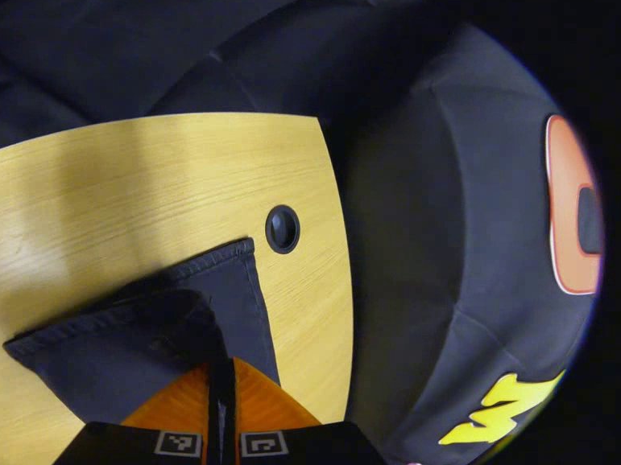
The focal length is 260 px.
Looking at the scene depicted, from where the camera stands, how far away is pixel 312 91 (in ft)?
1.33

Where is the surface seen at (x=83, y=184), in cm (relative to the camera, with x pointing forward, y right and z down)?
(12.3, -15.0, -4.4)

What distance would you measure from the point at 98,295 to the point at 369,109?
0.44 metres

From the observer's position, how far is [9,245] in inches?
3.02

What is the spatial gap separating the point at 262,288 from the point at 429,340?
0.38m

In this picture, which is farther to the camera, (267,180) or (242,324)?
(267,180)

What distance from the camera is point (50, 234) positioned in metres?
0.10

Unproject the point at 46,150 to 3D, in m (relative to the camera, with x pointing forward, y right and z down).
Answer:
(0.099, -0.172, -0.076)

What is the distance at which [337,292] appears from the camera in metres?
0.41

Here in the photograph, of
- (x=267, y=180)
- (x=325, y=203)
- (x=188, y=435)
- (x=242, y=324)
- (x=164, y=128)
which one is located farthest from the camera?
(x=325, y=203)

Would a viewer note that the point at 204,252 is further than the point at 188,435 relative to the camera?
Yes

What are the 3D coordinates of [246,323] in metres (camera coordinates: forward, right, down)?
(0.233, -0.059, 0.101)

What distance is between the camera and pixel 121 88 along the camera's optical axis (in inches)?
13.91

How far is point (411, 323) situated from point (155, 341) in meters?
0.45

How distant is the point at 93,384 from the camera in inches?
3.96

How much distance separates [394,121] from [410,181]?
0.10m

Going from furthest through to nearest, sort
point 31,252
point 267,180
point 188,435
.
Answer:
point 267,180 > point 31,252 > point 188,435

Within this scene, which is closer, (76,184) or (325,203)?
(76,184)

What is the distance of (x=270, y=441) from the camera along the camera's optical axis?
54mm

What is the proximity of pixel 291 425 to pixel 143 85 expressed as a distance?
627 millimetres

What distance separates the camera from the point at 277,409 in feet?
0.26

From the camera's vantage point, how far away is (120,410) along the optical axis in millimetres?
111

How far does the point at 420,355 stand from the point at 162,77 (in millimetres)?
828
